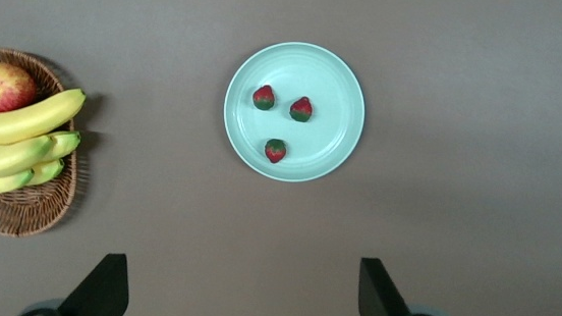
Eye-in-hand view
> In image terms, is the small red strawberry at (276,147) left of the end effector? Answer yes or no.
no
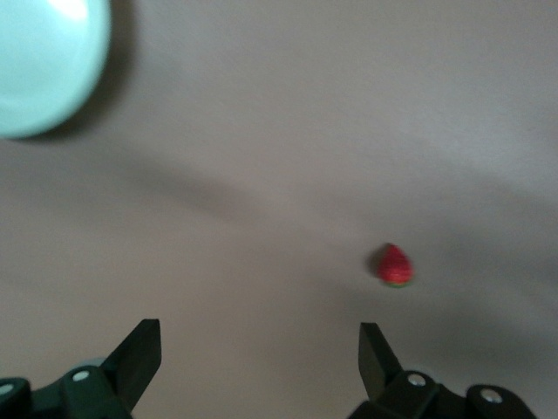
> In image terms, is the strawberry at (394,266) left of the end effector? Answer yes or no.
no
